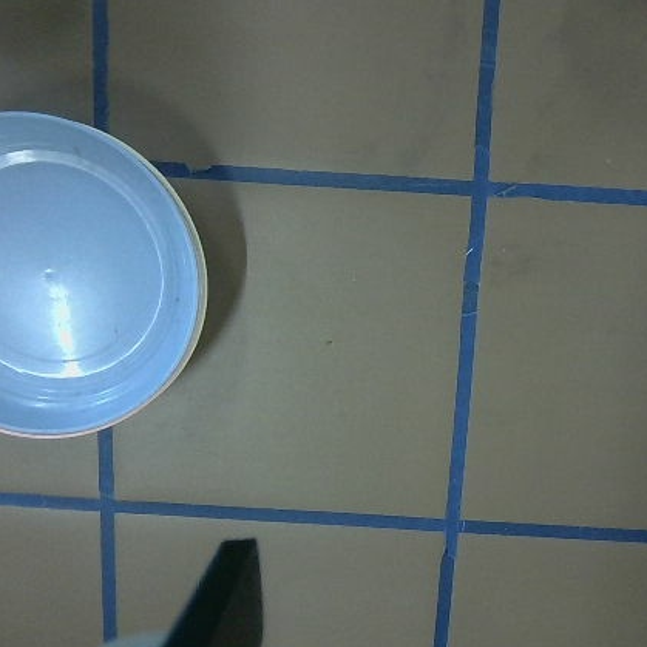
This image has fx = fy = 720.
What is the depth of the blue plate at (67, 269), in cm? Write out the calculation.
Real size ~ 19.9 cm
Edge pixels: (64, 121), (64, 434)
Apparent size = 434 - 121 = 313 px
Depth = focal length * real size / apparent size = 720 * 19.9 / 313 = 45.8 cm
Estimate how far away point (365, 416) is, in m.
0.50
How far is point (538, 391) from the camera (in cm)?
49.4
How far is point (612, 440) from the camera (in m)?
0.50
